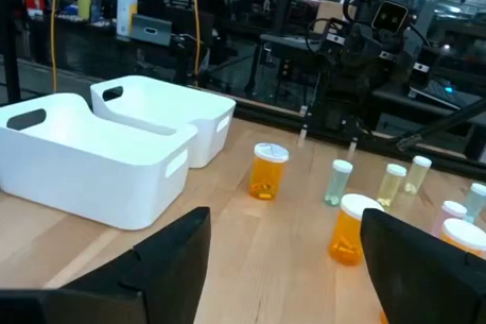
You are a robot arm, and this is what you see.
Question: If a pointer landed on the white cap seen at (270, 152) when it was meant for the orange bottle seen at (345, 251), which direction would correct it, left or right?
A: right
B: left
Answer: A: right

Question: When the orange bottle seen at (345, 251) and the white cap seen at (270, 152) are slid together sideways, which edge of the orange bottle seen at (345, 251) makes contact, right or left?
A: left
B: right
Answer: A: left

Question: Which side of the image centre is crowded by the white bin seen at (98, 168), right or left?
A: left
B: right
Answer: A: left

